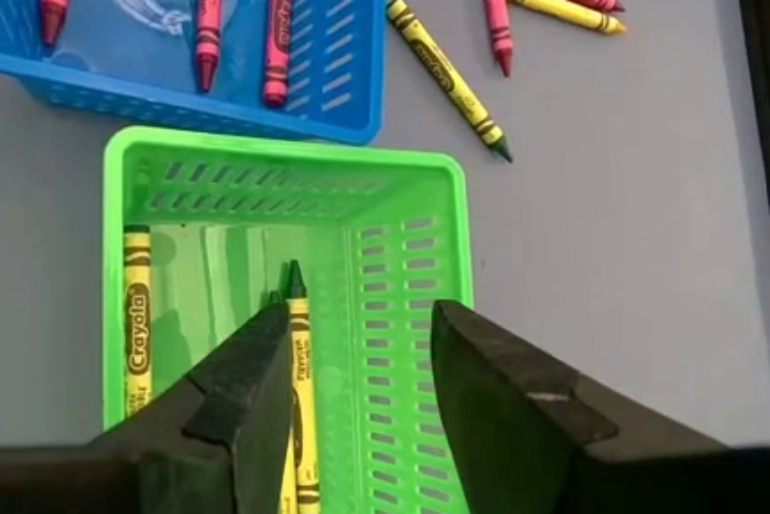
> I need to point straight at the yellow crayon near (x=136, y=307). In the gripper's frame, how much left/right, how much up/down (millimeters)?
62 mm to the left / 26 mm down.
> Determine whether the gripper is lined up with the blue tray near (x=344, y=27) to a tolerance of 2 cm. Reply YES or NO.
NO.
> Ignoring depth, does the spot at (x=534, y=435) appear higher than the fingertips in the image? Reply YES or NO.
NO.
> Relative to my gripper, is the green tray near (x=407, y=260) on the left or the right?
Right.
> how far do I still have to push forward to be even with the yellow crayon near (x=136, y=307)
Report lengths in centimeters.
Roughly 6.3 cm.
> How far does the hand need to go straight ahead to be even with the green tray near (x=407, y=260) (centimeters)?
Roughly 9.9 cm.
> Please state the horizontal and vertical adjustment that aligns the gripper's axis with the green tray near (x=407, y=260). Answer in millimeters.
27 mm to the right / 25 mm down.
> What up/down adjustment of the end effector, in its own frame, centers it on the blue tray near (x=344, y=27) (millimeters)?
54 mm up.
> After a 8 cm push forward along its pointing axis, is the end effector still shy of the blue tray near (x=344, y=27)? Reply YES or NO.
YES.
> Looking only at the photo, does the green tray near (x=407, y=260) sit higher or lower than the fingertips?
Higher.
